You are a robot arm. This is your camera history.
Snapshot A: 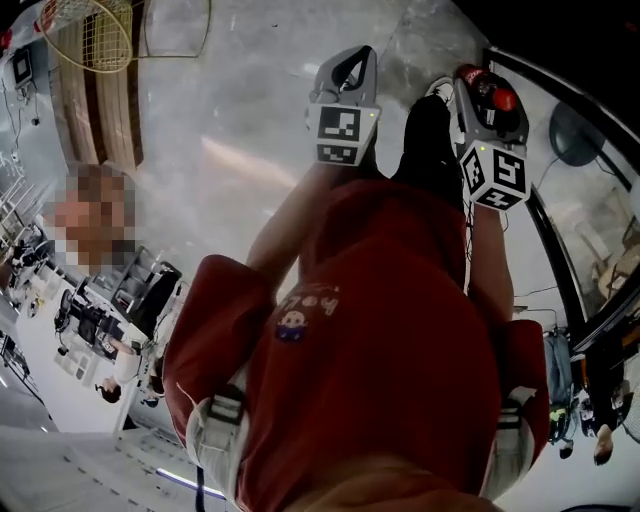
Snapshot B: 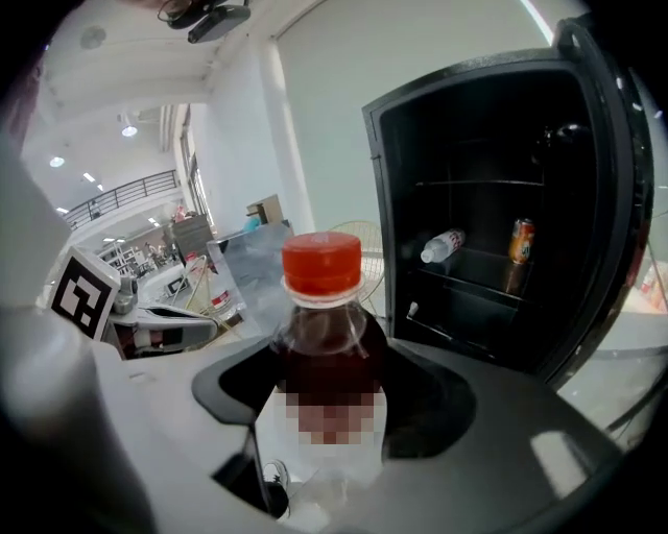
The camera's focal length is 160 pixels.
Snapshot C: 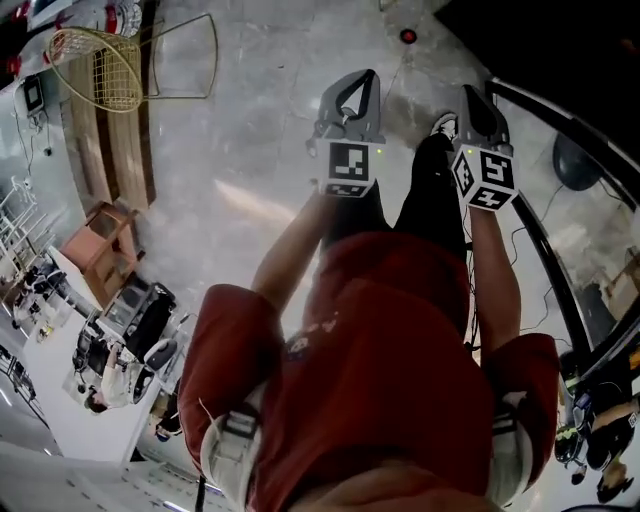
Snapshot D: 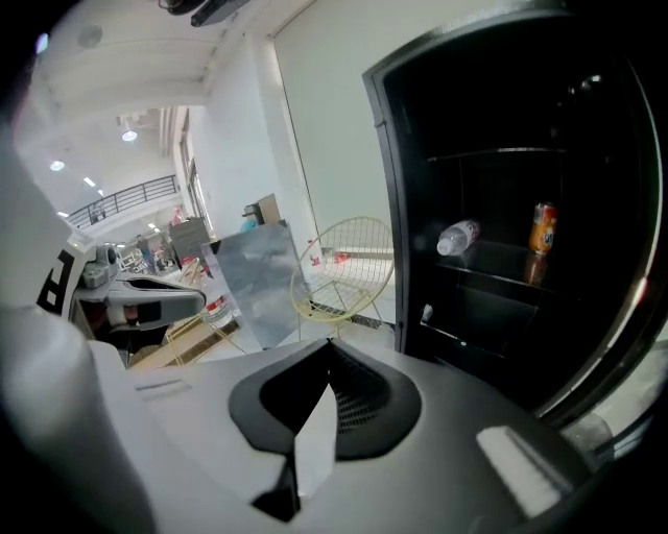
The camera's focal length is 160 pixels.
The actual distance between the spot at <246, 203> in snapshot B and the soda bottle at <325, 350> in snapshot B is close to 161 cm.
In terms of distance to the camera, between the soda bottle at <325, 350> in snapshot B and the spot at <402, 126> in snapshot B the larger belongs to the spot at <402, 126> in snapshot B.
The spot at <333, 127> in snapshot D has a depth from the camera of 75 cm.
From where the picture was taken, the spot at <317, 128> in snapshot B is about 86 cm away.
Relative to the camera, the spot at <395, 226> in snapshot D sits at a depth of 25 cm.
